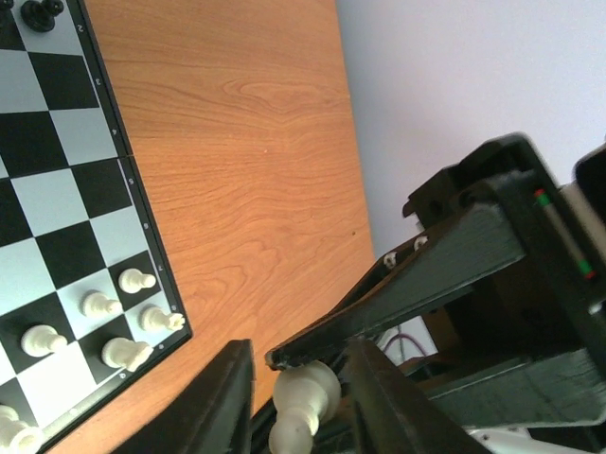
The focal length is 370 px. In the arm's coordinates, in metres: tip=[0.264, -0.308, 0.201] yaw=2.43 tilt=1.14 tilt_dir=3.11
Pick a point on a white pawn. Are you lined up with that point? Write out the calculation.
White pawn: at (41, 340)
Spot straight below the gripper: (280, 359)
Offset right in the picture ≈ 0.014 m (measured in the arm's xy plane; from this camera angle, the point appears left of the landing spot)
Offset up in the picture ≈ -0.007 m (measured in the arm's xy plane; from this camera angle, the point appears above the landing spot)
Picture right, in the arm's axes = (cos(yaw), sin(yaw)) = (cos(2.43), sin(2.43)) = (-0.757, 0.653)
Picture up, in the arm's axes = (-sin(yaw), cos(yaw)) = (-0.653, -0.757)
Move = offset right * picture right + offset up * picture up = 0.014 * (-0.757, 0.653) + (-0.007) * (-0.653, -0.757) = (-0.006, 0.014) m
Goal = tip + move = (0.264, -0.308) + (-0.006, 0.014) = (0.258, -0.294) m
Distance to move = sqrt((-0.006)^2 + 0.014^2) = 0.015 m
Lined up (within 0.02 m)? 0.015 < 0.02, so yes
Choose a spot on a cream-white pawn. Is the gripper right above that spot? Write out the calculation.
Cream-white pawn: at (127, 354)
Spot straight below the gripper: (280, 359)
Offset right in the picture ≈ 0.058 m (measured in the arm's xy plane; from this camera angle, the point appears left of the landing spot)
Offset up in the picture ≈ -0.018 m
Picture right, in the arm's axes = (cos(yaw), sin(yaw)) = (cos(2.43), sin(2.43)) = (-0.757, 0.653)
Picture up, in the arm's axes = (-sin(yaw), cos(yaw)) = (-0.653, -0.757)
Move = offset right * picture right + offset up * picture up = 0.058 * (-0.757, 0.653) + (-0.018) * (-0.653, -0.757) = (-0.032, 0.052) m
Goal = tip + move = (0.264, -0.308) + (-0.032, 0.052) = (0.232, -0.256) m
Distance to move = sqrt((-0.032)^2 + 0.052^2) = 0.061 m
Lined up (within 0.02 m)? 0.061 >= 0.02, so no
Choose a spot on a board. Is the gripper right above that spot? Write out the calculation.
Board: at (79, 226)
Spot straight below the gripper: (280, 359)
Offset right in the picture ≈ 0.031 m (measured in the arm's xy plane; from this camera angle, the point appears left of the landing spot)
Offset up in the picture ≈ 0.056 m
Picture right, in the arm's axes = (cos(yaw), sin(yaw)) = (cos(2.43), sin(2.43)) = (-0.757, 0.653)
Picture up, in the arm's axes = (-sin(yaw), cos(yaw)) = (-0.653, -0.757)
Move = offset right * picture right + offset up * picture up = 0.031 * (-0.757, 0.653) + 0.056 * (-0.653, -0.757) = (-0.060, -0.022) m
Goal = tip + move = (0.264, -0.308) + (-0.060, -0.022) = (0.204, -0.330) m
Distance to move = sqrt((-0.060)^2 + (-0.022)^2) = 0.064 m
Lined up (within 0.02 m)? 0.064 >= 0.02, so no
